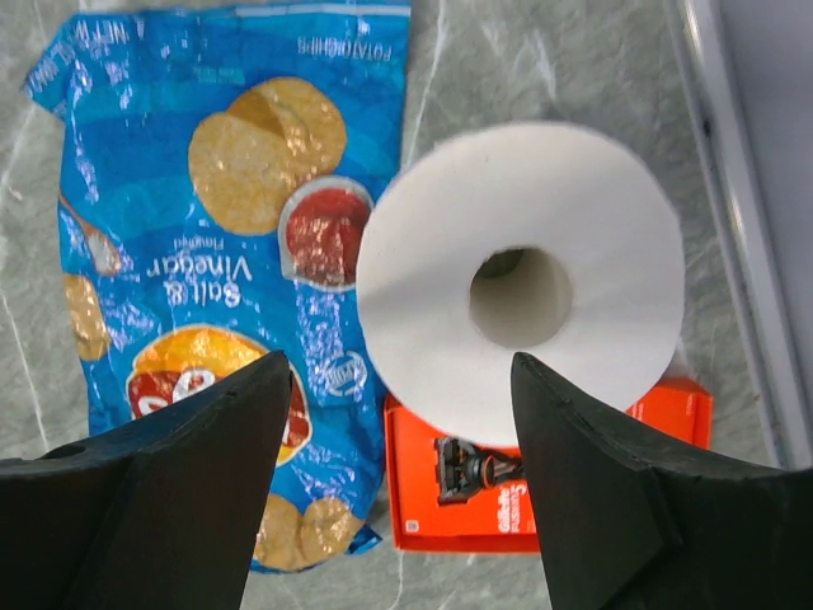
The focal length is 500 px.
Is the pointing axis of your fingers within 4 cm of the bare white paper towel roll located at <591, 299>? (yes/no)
no
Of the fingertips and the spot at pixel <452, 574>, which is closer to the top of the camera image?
the fingertips
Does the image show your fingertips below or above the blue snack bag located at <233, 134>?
below
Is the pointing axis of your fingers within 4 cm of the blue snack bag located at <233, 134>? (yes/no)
no
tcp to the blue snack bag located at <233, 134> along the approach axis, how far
13.0 cm
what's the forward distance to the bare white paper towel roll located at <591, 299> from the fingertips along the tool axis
2.4 cm
